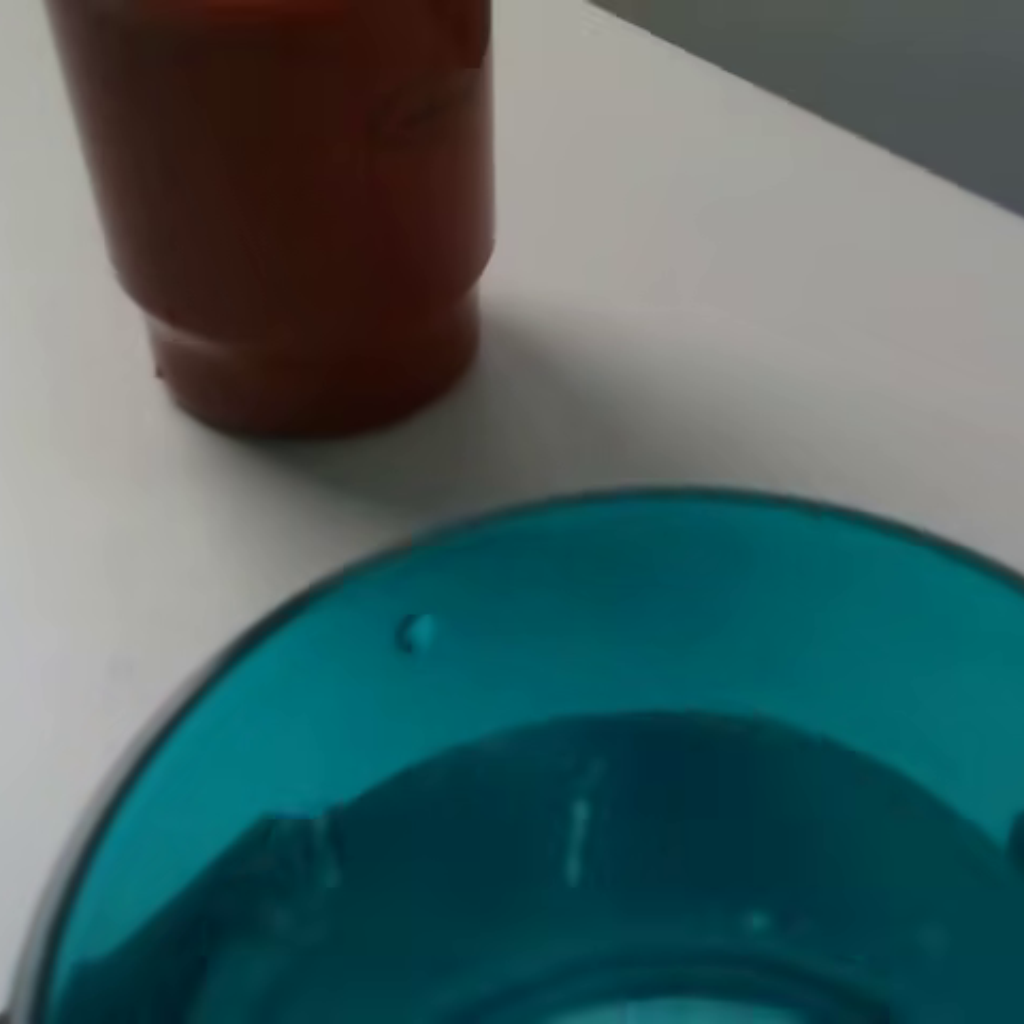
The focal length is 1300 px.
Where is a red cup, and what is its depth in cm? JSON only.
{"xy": [286, 214], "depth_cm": 22.3}
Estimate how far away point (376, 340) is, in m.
0.253
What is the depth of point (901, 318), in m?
0.307
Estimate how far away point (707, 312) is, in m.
0.306
